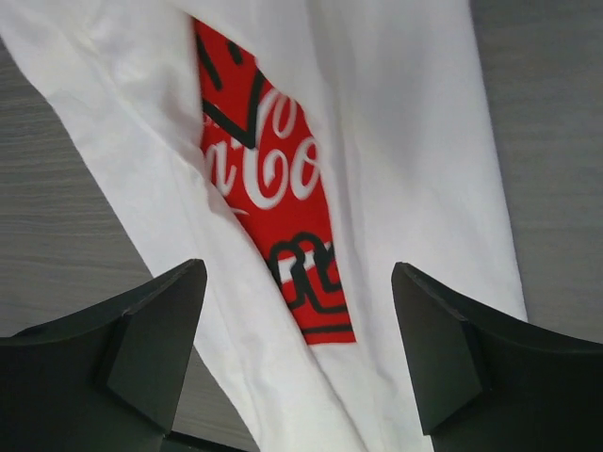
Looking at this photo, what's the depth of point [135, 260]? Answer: 32.2 cm
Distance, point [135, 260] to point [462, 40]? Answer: 29.3 cm
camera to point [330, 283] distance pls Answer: 26.4 cm
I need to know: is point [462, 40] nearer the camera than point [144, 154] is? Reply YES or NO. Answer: YES
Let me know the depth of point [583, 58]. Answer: 16.5 cm
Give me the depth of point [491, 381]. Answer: 7.3 cm
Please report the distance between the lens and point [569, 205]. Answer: 19.3 cm
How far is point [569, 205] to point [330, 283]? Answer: 15.0 cm
